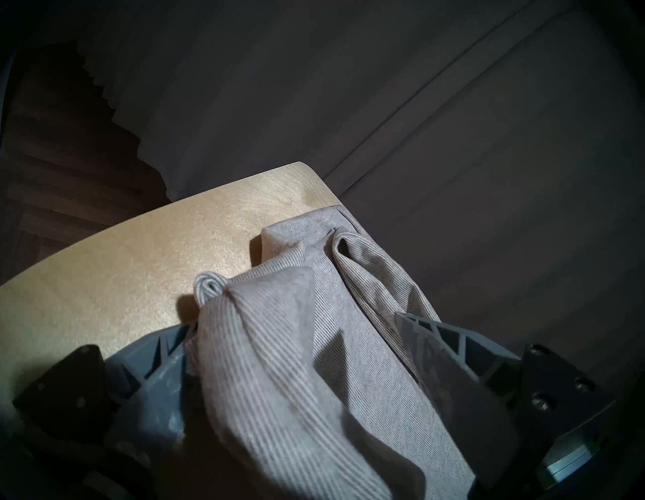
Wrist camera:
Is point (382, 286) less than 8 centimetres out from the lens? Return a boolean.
false
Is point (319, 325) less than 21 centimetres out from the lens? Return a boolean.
true
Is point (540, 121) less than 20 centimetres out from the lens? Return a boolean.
false
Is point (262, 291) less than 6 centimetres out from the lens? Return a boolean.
false
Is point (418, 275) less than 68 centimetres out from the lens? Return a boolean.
false
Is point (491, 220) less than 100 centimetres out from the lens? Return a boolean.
true
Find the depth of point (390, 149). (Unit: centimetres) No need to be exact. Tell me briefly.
The photo places point (390, 149) at a depth of 70 centimetres.
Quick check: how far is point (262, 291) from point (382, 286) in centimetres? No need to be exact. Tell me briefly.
Point (262, 291) and point (382, 286) are 12 centimetres apart.
